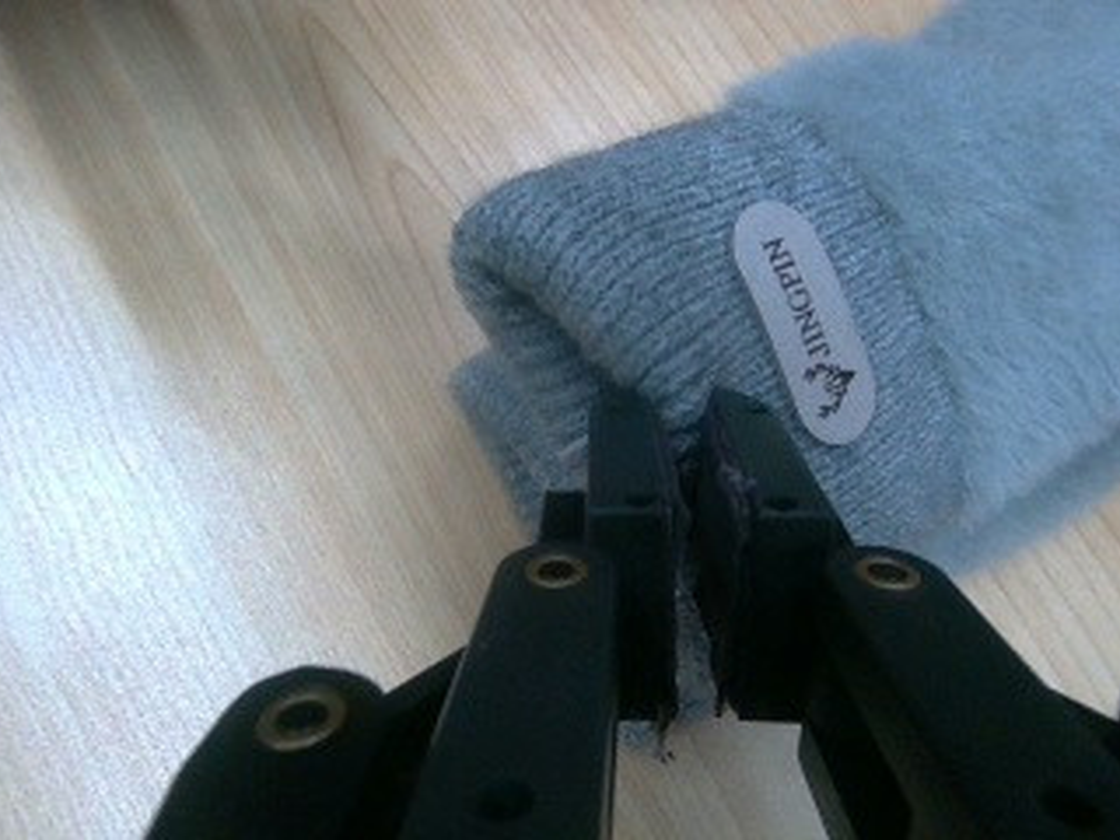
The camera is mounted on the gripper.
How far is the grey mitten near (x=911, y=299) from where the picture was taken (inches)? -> 5 in.
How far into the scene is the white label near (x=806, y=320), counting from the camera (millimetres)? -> 107 mm, roughly.
